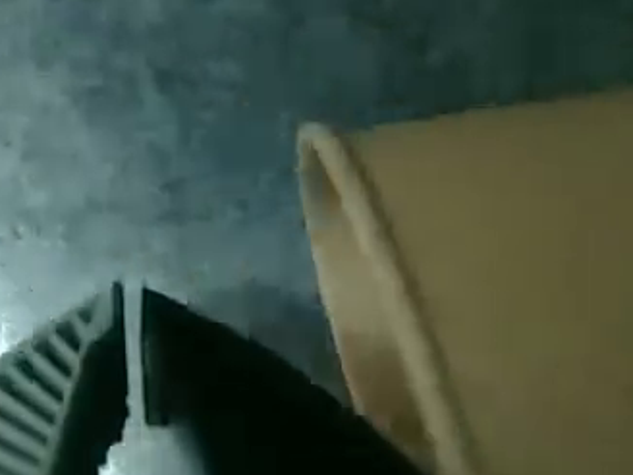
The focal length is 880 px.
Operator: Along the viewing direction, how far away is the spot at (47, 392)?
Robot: Approximately 10.5 cm.
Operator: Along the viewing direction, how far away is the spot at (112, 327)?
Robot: Approximately 11.8 cm.
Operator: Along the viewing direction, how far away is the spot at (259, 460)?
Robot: Approximately 9.6 cm.
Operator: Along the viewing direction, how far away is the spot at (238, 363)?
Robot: Approximately 11.4 cm.
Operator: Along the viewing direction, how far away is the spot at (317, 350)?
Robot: Approximately 18.4 cm.
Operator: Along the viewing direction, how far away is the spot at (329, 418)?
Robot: Approximately 10.4 cm.
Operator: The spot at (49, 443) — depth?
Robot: Approximately 9.6 cm.
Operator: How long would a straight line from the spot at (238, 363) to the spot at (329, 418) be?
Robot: Approximately 1.6 cm.
